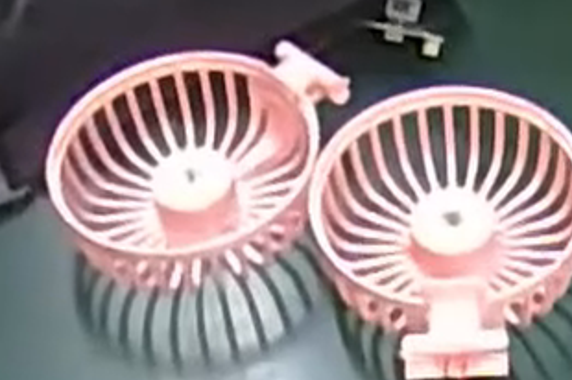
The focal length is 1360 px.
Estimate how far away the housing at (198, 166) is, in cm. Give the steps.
Opposite edges: (44, 164), (315, 164)
Real size ~ 9.4 cm
Apparent size = 315 - 44 = 271 px
Distance = focal length * real size / apparent size = 1360 * 9.4 / 271 = 47.2 cm
